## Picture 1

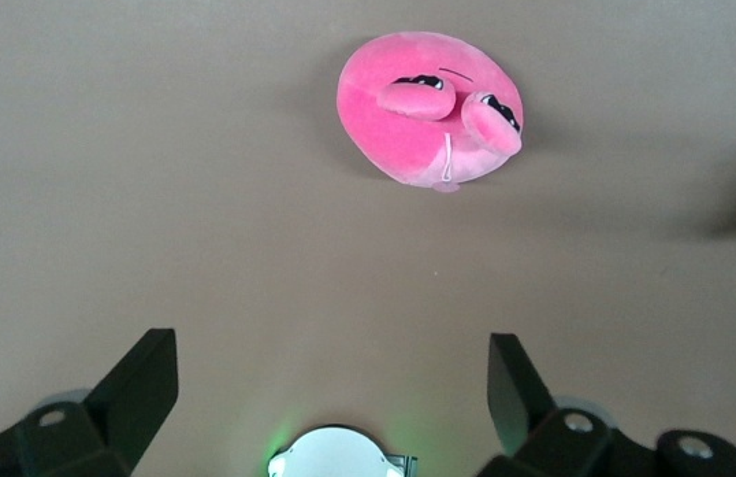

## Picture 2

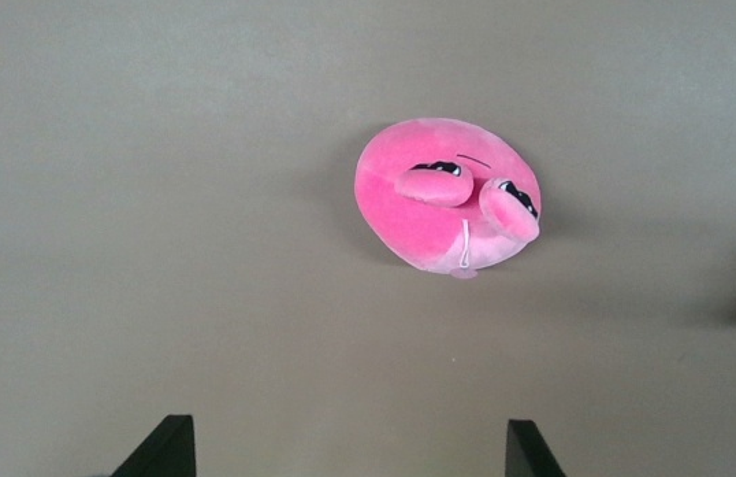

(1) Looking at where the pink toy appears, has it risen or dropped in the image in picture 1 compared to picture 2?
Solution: risen
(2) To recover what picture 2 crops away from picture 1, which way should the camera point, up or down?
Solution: down
